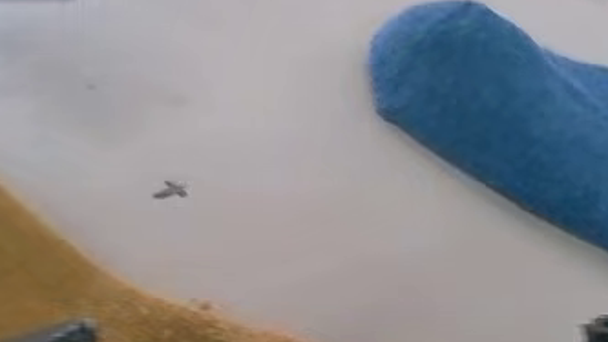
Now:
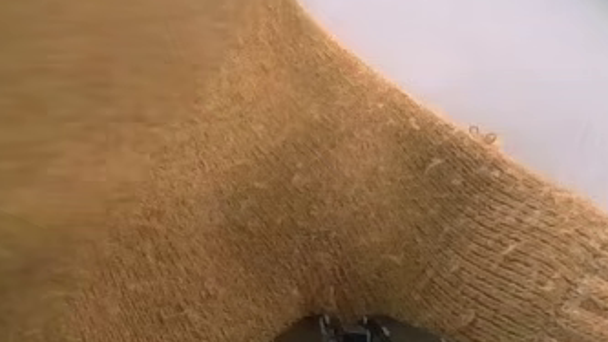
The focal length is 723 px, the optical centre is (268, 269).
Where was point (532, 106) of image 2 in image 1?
[425, 319]
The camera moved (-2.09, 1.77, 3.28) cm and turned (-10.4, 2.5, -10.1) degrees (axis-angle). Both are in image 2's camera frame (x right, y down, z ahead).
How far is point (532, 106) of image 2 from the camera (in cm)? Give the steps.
Match in image 1: (425, 319)
Lens distortion: small
Without the rotation = (425, 319) rotated by (10.4, -2.5, 10.1) degrees = (393, 212)
Disparity in x = 393 - 532 = -139 px
Pixels from centre = 393 - 268 = 125 px
Depth = (focal length * move right - pixels from centre * move ahead) / disparity = (723 * (-2.09) - 125 * 3.28) / (-139) = (-1511.07 - 410) / (-139) = -1921.07 / (-139) = 13.8 cm
